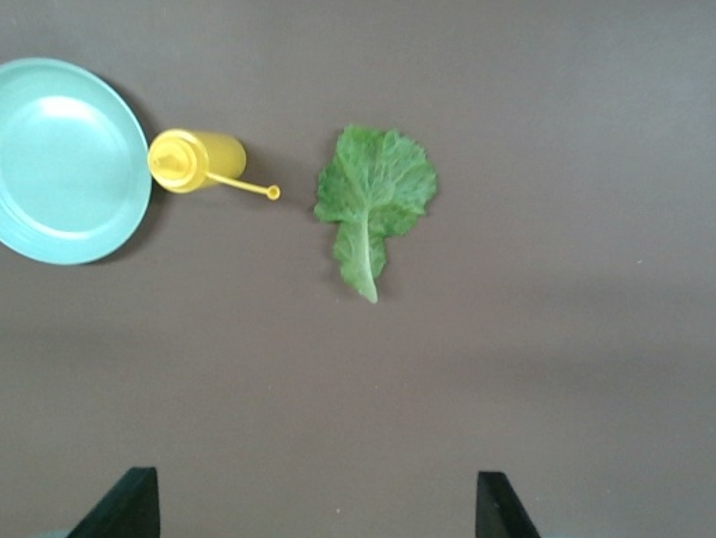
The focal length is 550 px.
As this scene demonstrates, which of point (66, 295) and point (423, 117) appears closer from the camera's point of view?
point (423, 117)

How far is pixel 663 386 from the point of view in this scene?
60.3cm

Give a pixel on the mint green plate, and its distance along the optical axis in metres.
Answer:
(48, 160), 0.556 metres

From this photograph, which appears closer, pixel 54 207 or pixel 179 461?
pixel 54 207

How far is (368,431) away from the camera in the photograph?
2.044 feet

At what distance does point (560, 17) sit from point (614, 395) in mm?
404

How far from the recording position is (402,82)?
53.8 centimetres

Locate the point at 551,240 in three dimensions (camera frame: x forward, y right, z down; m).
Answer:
(0.570, 0.202, -0.029)

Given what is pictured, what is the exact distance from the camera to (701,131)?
543 millimetres

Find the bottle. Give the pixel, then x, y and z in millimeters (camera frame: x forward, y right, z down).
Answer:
(198, 160), at (415, -121, -82)

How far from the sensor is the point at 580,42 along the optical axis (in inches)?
20.74

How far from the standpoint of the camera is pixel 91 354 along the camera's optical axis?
610 mm

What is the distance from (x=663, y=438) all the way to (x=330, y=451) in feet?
1.27

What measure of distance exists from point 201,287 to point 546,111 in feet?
1.31

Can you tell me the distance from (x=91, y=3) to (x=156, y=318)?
32.0 centimetres

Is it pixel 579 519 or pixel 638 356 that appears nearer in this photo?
pixel 638 356

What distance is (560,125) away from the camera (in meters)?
0.54

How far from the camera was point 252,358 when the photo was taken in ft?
1.99

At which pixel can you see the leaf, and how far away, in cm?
(372, 200), 54.6 cm

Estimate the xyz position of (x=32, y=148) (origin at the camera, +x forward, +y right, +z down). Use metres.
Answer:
(0.553, -0.331, -0.123)
